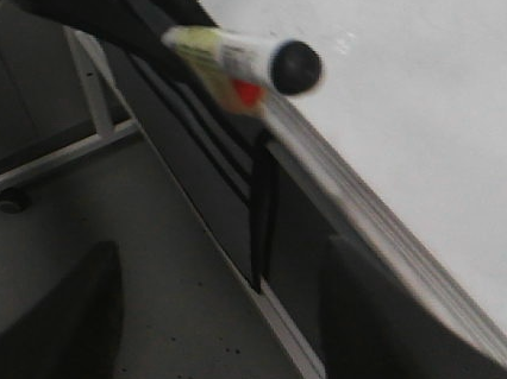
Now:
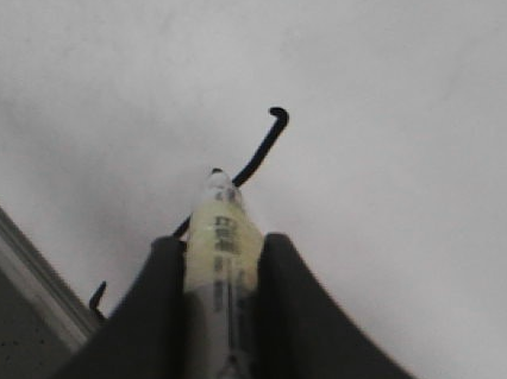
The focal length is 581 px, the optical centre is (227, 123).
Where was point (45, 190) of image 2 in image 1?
[347, 103]
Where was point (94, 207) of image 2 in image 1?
[392, 114]
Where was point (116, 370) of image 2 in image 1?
on the gripper
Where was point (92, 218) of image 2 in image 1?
[389, 123]
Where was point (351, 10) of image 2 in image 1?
out of view
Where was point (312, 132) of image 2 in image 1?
out of view
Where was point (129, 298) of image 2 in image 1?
on the gripper
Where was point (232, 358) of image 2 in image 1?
moved
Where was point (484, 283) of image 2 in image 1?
out of view
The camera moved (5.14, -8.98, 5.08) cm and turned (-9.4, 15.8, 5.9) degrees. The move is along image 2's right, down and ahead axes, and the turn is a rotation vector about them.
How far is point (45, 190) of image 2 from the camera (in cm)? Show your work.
Same point in image 1: (347, 103)
Lens distortion: small
Without the rotation = (347, 103) rotated by (9.4, -15.8, -5.9) degrees = (178, 3)
Shift in y = 3 - 190 = -187 px
Pixels from centre = 3 - 123 = -120 px
Depth = (focal length * move down - pixels from centre * move ahead) / shift = (581 * (-8.98) - (-120) * 5.08) / (-187) = (-5217.38 - (-609.6)) / (-187) = -4607.78 / (-187) = 24.6 cm
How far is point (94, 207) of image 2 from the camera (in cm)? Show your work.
Same point in image 1: (392, 114)
Lens distortion: small
Without the rotation = (392, 114) rotated by (9.4, -15.8, -5.9) degrees = (222, 11)
Shift in y = 11 - 207 = -196 px
Pixels from centre = 11 - 123 = -112 px
Depth = (focal length * move down - pixels from centre * move ahead) / shift = (581 * (-8.98) - (-112) * 5.08) / (-196) = (-5217.38 - (-568.96)) / (-196) = -4648.42 / (-196) = 23.7 cm
